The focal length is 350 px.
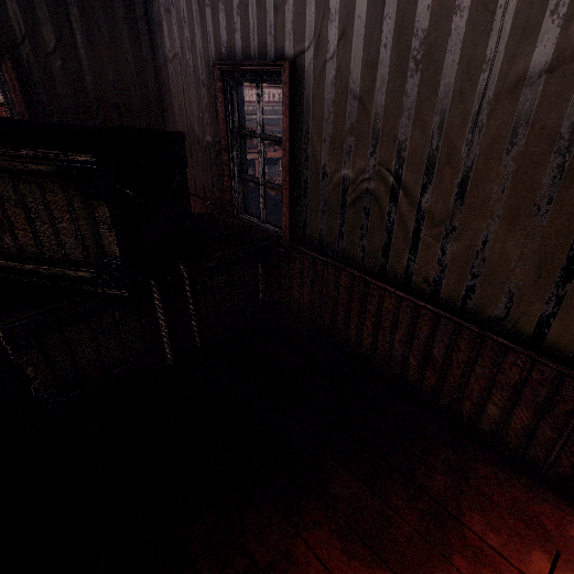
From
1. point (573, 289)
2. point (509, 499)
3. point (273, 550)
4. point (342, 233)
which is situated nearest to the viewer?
point (573, 289)

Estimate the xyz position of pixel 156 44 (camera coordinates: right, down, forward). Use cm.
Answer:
(-145, -275, 412)

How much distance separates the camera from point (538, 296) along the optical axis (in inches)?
74.3

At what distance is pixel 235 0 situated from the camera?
116 inches

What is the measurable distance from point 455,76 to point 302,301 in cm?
227

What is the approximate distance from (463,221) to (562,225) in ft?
1.67

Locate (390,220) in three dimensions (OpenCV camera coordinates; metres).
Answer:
(0.75, -0.48, 2.48)

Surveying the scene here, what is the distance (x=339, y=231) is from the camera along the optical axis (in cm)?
290

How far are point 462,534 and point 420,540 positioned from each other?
0.82ft

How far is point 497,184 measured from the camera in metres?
1.86

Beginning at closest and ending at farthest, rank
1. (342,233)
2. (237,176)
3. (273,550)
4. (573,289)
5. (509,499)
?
(573,289) < (273,550) < (509,499) < (342,233) < (237,176)

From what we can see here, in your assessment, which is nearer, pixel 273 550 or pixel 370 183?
pixel 273 550

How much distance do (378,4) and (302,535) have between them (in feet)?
10.1

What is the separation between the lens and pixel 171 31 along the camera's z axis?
3.81 meters

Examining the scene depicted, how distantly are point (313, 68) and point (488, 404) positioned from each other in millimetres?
2685

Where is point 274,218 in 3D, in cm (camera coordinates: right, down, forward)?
(-61, -406, 2098)

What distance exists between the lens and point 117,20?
3.88 meters

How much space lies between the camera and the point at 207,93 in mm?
3677

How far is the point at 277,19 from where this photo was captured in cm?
267

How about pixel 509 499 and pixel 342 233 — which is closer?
pixel 509 499

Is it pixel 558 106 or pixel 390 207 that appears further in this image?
pixel 390 207

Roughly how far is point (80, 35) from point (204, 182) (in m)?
1.79

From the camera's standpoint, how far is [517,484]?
2156mm
